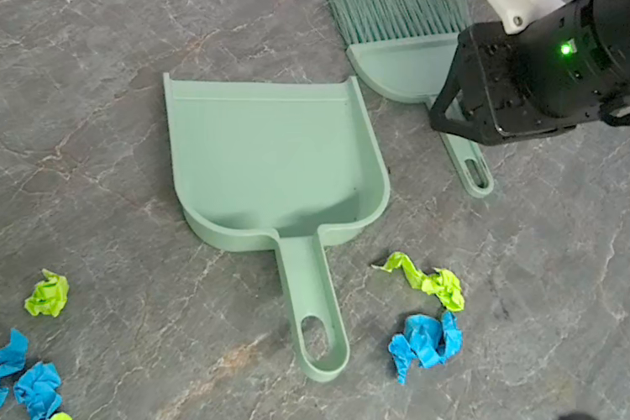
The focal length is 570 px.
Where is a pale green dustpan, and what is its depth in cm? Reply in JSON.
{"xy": [280, 177], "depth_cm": 38.6}
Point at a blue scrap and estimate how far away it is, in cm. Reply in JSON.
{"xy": [6, 363], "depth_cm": 29.3}
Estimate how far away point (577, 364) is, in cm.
36.4
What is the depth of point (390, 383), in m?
0.34
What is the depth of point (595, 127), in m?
0.47
